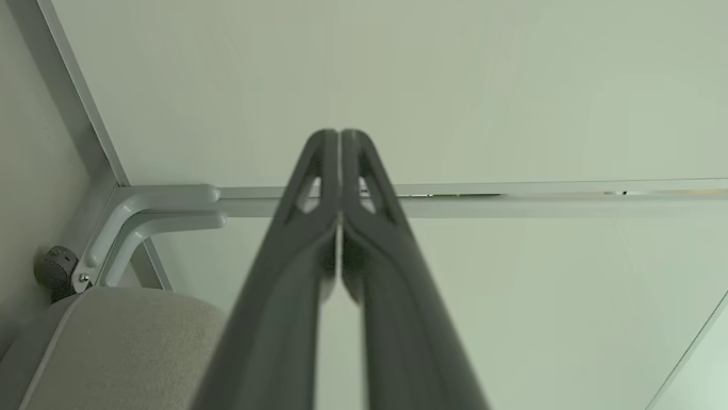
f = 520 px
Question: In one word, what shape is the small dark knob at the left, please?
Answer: Round

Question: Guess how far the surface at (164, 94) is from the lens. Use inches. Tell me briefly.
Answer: Estimated at 28 inches.

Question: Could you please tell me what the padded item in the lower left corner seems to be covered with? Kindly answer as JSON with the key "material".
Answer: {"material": "fabric"}

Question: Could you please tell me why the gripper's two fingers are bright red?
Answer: They're dark grey, not red.

